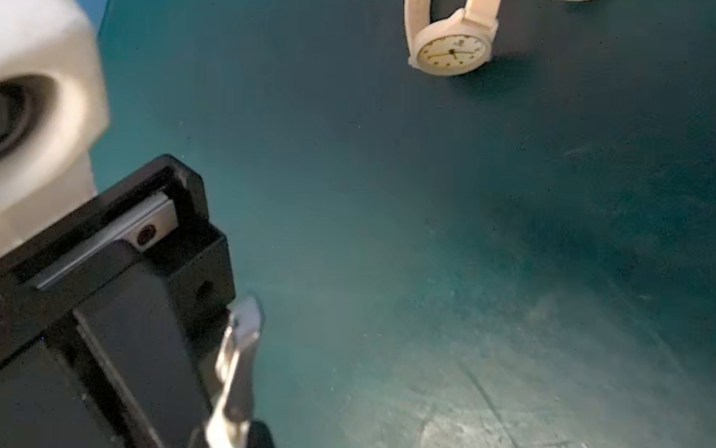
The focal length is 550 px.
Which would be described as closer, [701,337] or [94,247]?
[94,247]

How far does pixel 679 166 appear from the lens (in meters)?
0.217

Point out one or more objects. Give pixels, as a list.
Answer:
- smaller looped watch [453, 1]

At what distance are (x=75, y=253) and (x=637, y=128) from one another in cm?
20.0

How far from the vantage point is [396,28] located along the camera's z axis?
300 millimetres

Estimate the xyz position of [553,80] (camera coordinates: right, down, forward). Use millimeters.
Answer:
(76, -56, 247)

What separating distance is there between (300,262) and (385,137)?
0.269ft

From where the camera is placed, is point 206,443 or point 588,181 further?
point 588,181

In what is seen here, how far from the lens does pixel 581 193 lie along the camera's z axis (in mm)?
235

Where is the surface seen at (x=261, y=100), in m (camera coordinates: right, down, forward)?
(-0.067, -0.079, 0.363)

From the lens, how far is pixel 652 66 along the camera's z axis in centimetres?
22.6

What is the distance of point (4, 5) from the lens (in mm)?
54

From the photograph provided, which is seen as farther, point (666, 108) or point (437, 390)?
point (437, 390)

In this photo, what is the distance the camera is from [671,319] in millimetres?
214

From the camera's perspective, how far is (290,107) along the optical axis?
34.4 cm

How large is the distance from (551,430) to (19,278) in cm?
19.4

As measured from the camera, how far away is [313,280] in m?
0.312

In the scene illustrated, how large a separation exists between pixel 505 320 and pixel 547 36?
111 mm
